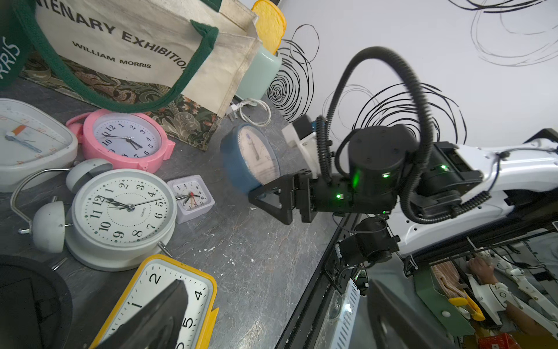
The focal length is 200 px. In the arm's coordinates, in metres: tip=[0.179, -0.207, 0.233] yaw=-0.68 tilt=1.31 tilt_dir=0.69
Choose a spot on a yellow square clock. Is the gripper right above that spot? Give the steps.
Yellow square clock: at (159, 269)
Where the gripper would land: (158, 340)
Offset right in the picture: about -0.030 m
Offset up in the picture: about 0.059 m
Picture right, in the arm's axes = (cos(yaw), sin(yaw)) = (cos(-0.68), sin(-0.68)) = (0.778, -0.629)
Picture up, in the arm's axes = (-sin(yaw), cos(yaw)) = (0.629, 0.778)
Move = offset right * picture right + offset up * picture up = -0.030 * (0.778, -0.629) + 0.059 * (0.629, 0.778) = (0.014, 0.065) m
Target = tip + move = (0.179, -0.207) + (0.014, 0.065) = (0.193, -0.142) m
Distance to move = sqrt(0.014^2 + 0.065^2) = 0.066 m
Lined up (within 0.02 m)? 0.066 >= 0.02, so no
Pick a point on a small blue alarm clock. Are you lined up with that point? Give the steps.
Small blue alarm clock: at (241, 159)
Where the gripper would land: (158, 340)
Offset right in the picture: about 0.008 m
Offset up in the picture: about 0.187 m
Picture right, in the arm's axes = (cos(yaw), sin(yaw)) = (cos(-0.68), sin(-0.68)) = (0.778, -0.629)
Picture up, in the arm's axes = (-sin(yaw), cos(yaw)) = (0.629, 0.778)
Move = offset right * picture right + offset up * picture up = 0.008 * (0.778, -0.629) + 0.187 * (0.629, 0.778) = (0.124, 0.140) m
Target = tip + move = (0.179, -0.207) + (0.124, 0.140) = (0.303, -0.067) m
Distance to move = sqrt(0.124^2 + 0.140^2) = 0.187 m
Lined up (within 0.02 m)? 0.187 >= 0.02, so no
